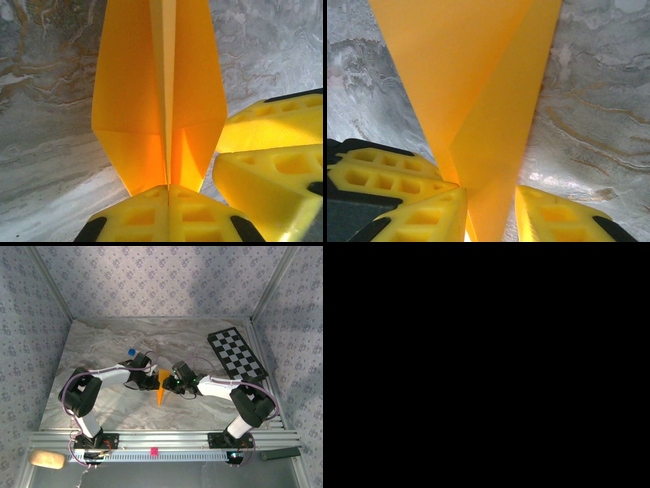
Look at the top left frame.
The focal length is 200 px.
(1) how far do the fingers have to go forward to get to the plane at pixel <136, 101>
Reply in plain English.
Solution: 6 mm ahead.
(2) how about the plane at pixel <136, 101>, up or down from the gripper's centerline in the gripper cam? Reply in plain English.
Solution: Needs to go up.
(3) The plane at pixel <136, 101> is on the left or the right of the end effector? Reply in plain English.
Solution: left
